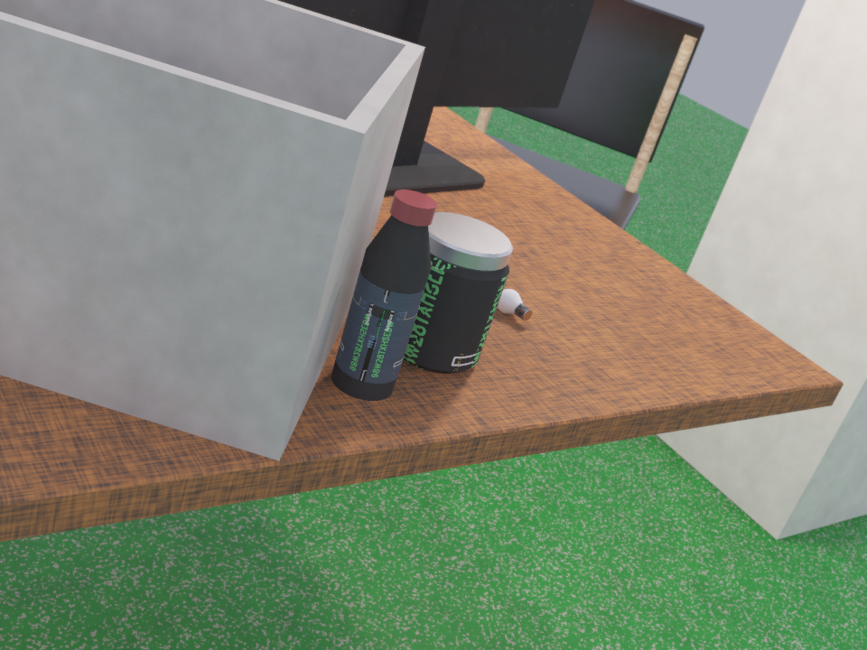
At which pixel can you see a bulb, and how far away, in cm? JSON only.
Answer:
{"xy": [513, 304], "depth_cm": 91.0}

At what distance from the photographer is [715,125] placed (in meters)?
5.615

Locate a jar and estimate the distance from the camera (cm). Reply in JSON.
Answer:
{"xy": [459, 293], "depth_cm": 75.4}

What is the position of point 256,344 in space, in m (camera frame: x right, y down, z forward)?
(-0.106, 0.012, 0.603)

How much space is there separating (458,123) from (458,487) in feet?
2.488

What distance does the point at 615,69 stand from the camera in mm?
2234

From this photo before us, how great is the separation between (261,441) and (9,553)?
3.289 ft

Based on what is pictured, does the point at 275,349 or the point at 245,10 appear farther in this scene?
the point at 245,10

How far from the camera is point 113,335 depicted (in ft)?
2.008

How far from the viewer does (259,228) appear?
1.873 feet

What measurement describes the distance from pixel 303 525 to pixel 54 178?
1197 millimetres

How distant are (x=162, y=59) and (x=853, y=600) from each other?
1.717 m

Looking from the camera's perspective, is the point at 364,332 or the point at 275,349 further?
the point at 364,332

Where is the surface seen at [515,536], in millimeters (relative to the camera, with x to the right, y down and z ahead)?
(148, 384, 1830)

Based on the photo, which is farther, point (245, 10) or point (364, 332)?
point (245, 10)

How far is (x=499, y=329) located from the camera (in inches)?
35.12

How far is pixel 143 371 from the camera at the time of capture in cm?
62.1

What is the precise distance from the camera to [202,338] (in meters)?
0.606

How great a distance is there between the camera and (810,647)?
1.788 m
